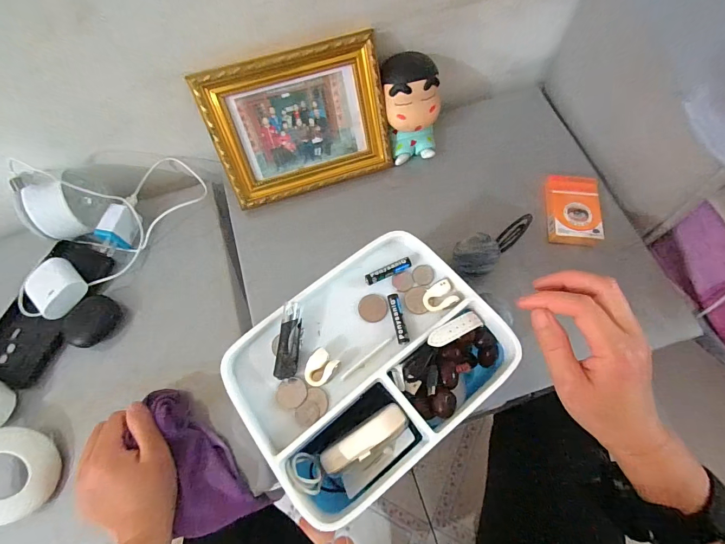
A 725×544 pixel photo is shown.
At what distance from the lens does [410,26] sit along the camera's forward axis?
41.8cm

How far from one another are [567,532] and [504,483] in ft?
0.284

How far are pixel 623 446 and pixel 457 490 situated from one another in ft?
1.831

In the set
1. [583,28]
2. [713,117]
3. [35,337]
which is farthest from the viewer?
[583,28]

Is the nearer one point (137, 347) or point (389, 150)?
point (137, 347)

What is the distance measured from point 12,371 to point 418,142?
1.779 feet

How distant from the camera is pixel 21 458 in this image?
1.171ft

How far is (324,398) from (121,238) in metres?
0.337

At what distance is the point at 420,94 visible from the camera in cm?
42.3

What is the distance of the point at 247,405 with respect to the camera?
0.280 metres

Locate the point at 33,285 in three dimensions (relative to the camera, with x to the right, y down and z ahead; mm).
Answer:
(-369, 15, 407)

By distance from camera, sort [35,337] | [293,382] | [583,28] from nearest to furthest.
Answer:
1. [293,382]
2. [35,337]
3. [583,28]

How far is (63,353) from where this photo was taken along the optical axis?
40.8 cm

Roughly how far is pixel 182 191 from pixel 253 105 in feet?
0.571

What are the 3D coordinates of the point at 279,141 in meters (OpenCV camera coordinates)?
(-0.100, -0.159, 0.441)

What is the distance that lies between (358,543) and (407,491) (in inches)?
5.13

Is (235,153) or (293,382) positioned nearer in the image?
(293,382)

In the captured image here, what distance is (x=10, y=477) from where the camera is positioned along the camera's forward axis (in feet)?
1.135

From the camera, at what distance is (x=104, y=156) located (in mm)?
438

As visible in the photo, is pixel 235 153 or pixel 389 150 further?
pixel 389 150

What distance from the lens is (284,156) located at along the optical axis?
452mm

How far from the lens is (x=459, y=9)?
0.420 m

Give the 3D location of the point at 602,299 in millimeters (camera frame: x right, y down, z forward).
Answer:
(178, 21, 270)
